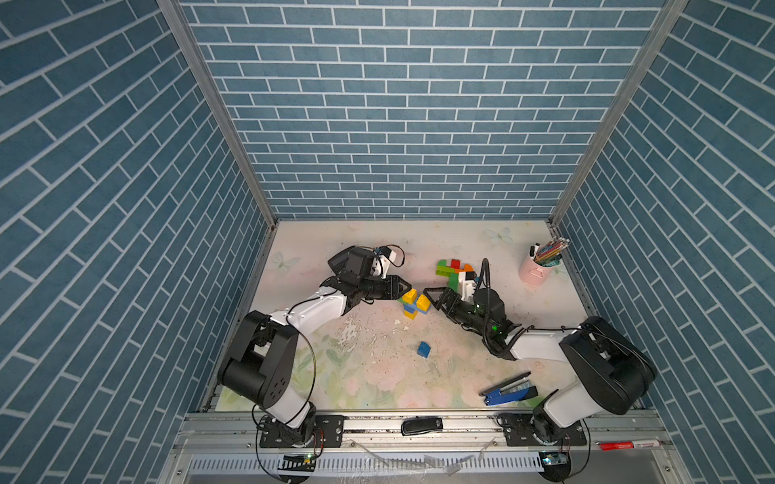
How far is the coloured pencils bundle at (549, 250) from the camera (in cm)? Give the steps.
Edges: (536, 263), (562, 237)
True span ≈ 11.7 cm
Apparent span = √((562 − 536)² + (263 − 237)²) = 37 px
Focal length ≈ 300 px
Depth = focal length × true span / apparent span = 300 × 11.7 / 37 = 94.9 cm
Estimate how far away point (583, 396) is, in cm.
53.2
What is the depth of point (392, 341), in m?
0.91
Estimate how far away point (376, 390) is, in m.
0.82
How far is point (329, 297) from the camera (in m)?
0.61
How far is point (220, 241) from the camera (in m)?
0.93
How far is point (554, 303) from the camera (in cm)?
100.8
